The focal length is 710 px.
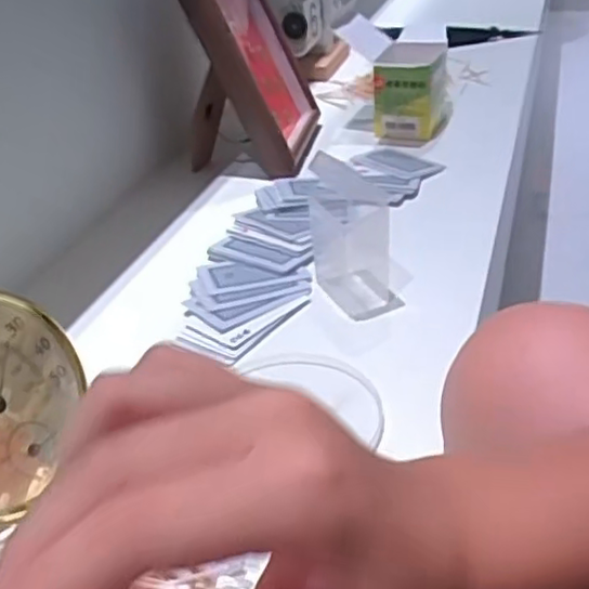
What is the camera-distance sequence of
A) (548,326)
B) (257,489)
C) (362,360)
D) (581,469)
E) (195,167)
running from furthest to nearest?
(195,167) → (362,360) → (548,326) → (581,469) → (257,489)

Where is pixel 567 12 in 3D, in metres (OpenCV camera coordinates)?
(0.973, -1.004, 2.528)

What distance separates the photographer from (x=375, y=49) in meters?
0.81

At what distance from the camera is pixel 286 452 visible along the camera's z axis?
6.20 inches

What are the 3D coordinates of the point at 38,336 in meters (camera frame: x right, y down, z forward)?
(-0.151, 0.025, 0.420)

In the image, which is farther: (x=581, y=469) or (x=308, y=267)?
(x=308, y=267)

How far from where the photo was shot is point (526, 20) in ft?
8.02

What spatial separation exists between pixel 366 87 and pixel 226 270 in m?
0.48

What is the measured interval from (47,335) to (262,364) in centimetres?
13.8

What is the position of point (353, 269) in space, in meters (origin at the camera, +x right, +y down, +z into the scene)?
(0.048, -0.021, 0.574)

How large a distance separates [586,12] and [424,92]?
2.16m

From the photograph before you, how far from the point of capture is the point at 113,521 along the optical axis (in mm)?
146

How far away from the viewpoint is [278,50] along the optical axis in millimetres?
807

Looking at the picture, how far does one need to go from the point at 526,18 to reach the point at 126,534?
2.64 metres

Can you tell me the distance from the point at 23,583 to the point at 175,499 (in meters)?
0.03

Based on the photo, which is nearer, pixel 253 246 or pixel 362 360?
pixel 362 360

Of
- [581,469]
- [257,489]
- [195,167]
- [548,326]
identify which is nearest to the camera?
[257,489]

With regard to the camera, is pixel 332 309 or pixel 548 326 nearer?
pixel 548 326

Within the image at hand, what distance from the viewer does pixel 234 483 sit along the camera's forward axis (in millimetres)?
150

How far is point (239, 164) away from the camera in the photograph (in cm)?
76.7

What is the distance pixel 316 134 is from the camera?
0.86m

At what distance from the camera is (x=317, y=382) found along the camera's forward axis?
0.46 metres

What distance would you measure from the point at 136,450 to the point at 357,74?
90.9cm
